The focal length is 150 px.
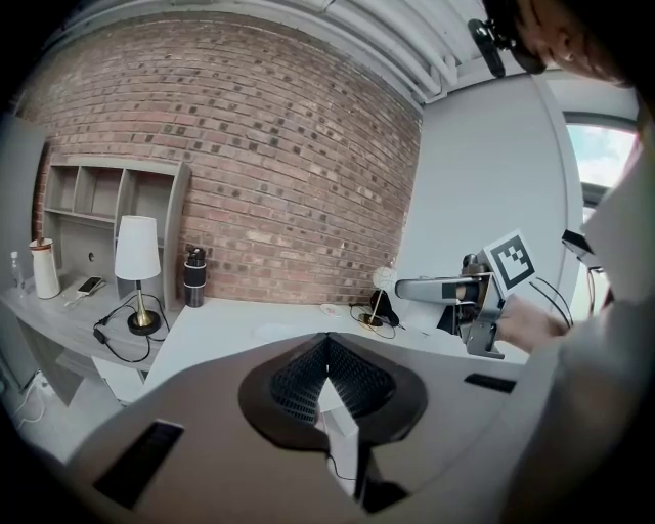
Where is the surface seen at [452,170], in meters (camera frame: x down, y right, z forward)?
(-0.661, 0.937, 0.855)

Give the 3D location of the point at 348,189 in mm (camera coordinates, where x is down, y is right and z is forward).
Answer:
(-414, 135, 861)

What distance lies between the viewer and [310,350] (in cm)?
8.6

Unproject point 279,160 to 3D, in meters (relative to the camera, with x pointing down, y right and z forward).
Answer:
(-0.487, -0.222, 0.663)

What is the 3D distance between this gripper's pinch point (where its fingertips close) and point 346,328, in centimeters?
73.8

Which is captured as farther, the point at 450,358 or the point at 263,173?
the point at 263,173

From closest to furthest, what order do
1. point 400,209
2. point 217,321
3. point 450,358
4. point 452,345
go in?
point 450,358, point 217,321, point 452,345, point 400,209

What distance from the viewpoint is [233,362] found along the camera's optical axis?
0.064 metres

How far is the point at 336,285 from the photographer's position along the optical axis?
0.984m

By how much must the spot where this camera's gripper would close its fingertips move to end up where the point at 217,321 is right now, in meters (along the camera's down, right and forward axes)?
(0.196, -0.442, 0.415)

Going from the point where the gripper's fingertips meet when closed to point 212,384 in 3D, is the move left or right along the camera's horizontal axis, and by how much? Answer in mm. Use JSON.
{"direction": "left", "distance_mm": 54}

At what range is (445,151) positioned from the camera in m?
0.884

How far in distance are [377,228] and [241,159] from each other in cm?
89.9

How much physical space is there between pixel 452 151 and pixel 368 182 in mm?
774

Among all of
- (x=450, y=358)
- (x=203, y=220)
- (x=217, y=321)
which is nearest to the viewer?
(x=450, y=358)

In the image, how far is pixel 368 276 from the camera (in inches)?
43.26

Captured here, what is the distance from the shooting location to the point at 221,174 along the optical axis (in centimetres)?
56.7

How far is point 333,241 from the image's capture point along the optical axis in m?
0.897

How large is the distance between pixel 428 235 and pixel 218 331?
52.66 inches

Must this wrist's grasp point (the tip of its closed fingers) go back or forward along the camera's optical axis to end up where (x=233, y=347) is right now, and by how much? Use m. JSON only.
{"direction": "forward", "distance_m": 0.329}

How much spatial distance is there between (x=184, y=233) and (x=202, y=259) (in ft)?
0.573

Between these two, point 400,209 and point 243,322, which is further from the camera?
point 400,209

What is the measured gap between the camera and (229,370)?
2.24 inches

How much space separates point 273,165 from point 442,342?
139.1cm

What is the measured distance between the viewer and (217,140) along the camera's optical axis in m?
0.514

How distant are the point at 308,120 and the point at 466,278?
96.1cm

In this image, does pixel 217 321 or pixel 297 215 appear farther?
pixel 297 215
